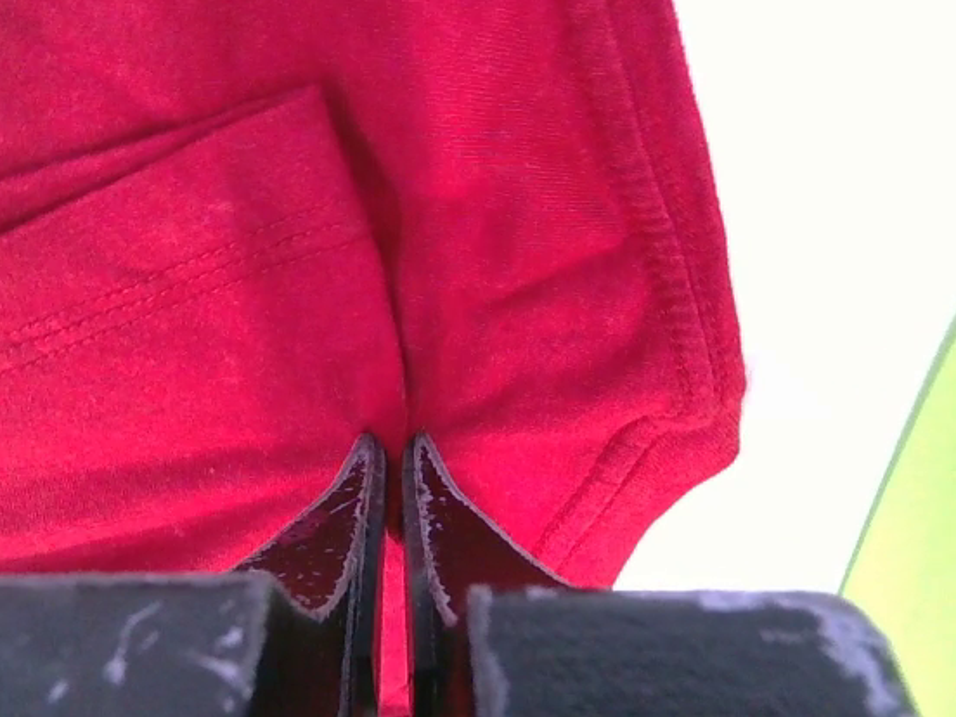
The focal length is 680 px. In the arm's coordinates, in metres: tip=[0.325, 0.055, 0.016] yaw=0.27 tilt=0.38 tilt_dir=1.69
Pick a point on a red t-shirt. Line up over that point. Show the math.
Red t-shirt: at (220, 206)
Going straight down, the gripper lands at: (398, 447)
Gap right in the image ~ -0.031 m
Gap up in the image ~ 0.055 m
Image right, in the arm's axes = (cos(yaw), sin(yaw)) = (cos(0.27), sin(0.27)) = (0.964, 0.267)
Image up, in the arm's axes = (-sin(yaw), cos(yaw)) = (-0.267, 0.964)
Move = gap right * image right + gap up * image up = -0.031 * (0.964, 0.267) + 0.055 * (-0.267, 0.964) = (-0.045, 0.045) m
Goal = tip + move = (0.325, 0.055) + (-0.045, 0.045) = (0.280, 0.100) m
Length of the move = sqrt((-0.045)**2 + 0.045**2) = 0.064 m
Lined up already (within 0.02 m)? 0.064 >= 0.02, so no
